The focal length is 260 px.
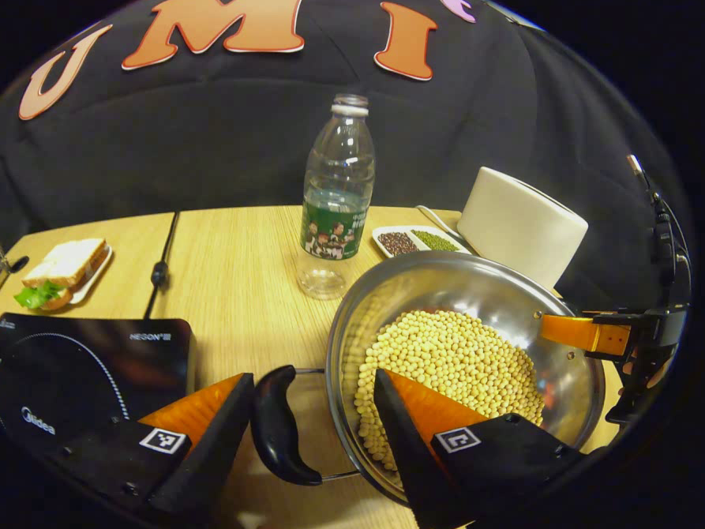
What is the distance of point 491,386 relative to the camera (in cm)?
18.6

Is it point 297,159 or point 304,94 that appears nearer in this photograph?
point 304,94

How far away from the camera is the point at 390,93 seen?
416 mm

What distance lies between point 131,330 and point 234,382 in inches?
3.75

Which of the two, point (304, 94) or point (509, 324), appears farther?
point (304, 94)

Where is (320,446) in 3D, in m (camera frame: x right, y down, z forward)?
(-0.016, 0.148, 0.135)

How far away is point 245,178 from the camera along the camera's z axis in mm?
432

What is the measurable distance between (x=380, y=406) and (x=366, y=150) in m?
0.191

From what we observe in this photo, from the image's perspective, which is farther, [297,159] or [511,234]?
[297,159]

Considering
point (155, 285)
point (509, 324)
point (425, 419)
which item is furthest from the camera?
point (509, 324)

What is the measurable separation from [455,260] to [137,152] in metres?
0.545

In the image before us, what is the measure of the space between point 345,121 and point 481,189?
0.364 meters

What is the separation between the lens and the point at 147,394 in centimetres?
9.1

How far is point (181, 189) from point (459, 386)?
21.64 inches

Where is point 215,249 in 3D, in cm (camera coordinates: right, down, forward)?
(-18.3, -2.4, 30.1)

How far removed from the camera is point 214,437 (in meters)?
0.066

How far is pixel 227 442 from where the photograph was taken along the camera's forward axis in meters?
0.074

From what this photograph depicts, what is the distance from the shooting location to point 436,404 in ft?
0.334

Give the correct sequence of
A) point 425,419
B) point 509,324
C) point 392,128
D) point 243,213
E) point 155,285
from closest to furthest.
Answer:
1. point 425,419
2. point 155,285
3. point 509,324
4. point 243,213
5. point 392,128

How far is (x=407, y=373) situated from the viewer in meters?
0.191

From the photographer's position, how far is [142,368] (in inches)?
4.09

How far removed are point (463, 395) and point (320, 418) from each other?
0.410ft

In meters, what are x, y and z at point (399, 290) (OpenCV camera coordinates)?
(0.042, 0.026, 0.224)
